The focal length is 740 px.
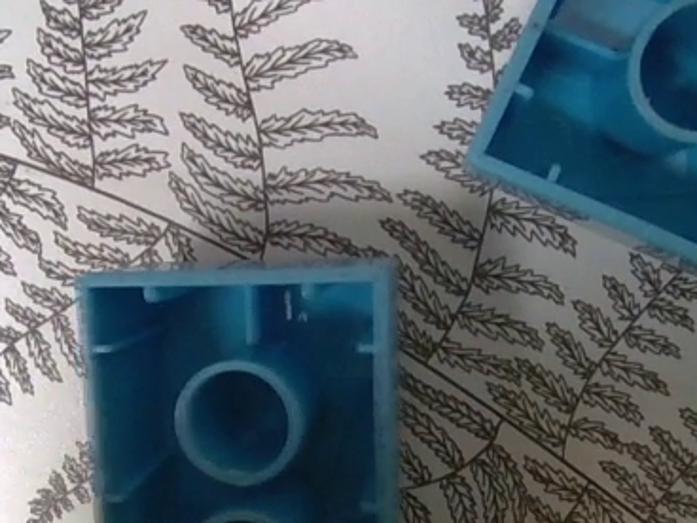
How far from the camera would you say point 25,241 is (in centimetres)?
9.9

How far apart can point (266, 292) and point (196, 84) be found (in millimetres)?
33

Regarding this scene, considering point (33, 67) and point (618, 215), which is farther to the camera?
point (33, 67)

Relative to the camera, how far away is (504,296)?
3.64 inches

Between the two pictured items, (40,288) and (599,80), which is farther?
(40,288)

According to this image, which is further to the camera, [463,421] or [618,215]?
[463,421]

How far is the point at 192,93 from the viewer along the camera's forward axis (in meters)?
0.095

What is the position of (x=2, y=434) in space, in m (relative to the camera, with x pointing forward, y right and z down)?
(0.101, -0.049, 0.025)

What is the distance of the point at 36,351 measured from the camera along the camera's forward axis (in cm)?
9.9

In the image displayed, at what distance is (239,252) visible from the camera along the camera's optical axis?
96 mm

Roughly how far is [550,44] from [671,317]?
37mm

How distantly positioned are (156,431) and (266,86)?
0.044m

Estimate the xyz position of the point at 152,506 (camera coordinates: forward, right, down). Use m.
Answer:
(0.078, -0.021, 0.027)

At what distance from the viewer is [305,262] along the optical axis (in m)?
0.095

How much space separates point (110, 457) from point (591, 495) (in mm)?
59

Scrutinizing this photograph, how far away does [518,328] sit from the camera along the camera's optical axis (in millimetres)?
93

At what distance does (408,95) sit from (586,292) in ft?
0.106

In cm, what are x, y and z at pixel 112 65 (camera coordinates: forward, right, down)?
(9.6, -3.1, -2.5)

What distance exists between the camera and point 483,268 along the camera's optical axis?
9.3cm

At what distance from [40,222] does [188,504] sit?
45 mm

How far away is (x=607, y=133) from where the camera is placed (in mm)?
81
